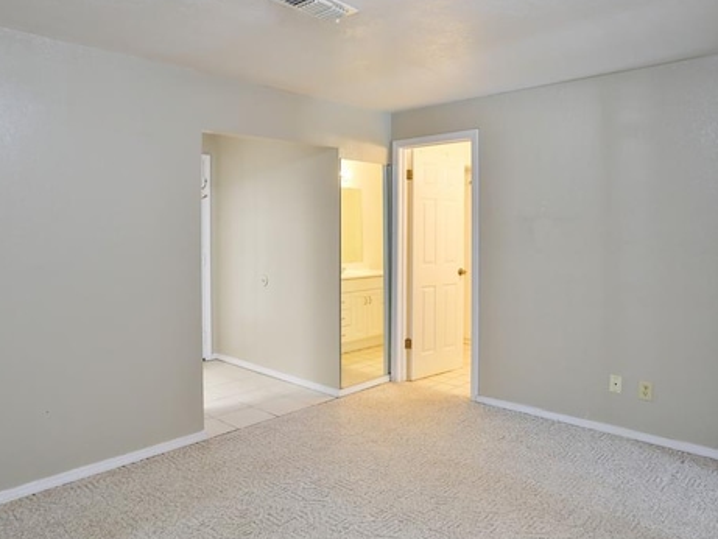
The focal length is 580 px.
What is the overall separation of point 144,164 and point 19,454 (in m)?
1.62

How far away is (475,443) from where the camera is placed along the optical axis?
346 cm

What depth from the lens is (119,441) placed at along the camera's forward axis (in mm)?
3158

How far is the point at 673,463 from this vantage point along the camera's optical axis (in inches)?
124

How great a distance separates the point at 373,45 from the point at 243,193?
2.58 metres

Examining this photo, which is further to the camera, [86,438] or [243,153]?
[243,153]

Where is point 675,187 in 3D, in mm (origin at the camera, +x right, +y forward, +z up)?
(1825, 3333, 470)

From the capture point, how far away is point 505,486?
2853 millimetres

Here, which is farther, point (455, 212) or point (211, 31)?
point (455, 212)

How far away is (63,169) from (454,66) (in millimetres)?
2203

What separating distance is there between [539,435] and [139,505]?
2362 mm

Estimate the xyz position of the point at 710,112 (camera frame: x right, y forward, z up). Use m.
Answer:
(1.94, 3.20, 0.86)

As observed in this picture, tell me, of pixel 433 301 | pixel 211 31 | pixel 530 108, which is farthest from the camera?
pixel 433 301

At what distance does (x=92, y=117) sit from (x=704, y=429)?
148 inches

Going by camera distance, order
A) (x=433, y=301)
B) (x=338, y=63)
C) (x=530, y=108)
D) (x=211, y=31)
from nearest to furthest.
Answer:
1. (x=211, y=31)
2. (x=338, y=63)
3. (x=530, y=108)
4. (x=433, y=301)

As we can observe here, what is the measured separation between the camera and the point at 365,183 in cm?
602

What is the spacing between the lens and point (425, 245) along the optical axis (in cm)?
493

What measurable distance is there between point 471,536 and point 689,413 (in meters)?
1.74

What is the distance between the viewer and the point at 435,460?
10.5ft

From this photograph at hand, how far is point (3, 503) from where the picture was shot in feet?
8.84

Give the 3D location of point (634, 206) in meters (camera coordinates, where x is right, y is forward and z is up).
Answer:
(1.67, 3.50, 0.38)

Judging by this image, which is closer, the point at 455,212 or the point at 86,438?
the point at 86,438

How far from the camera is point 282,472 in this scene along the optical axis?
3045 millimetres
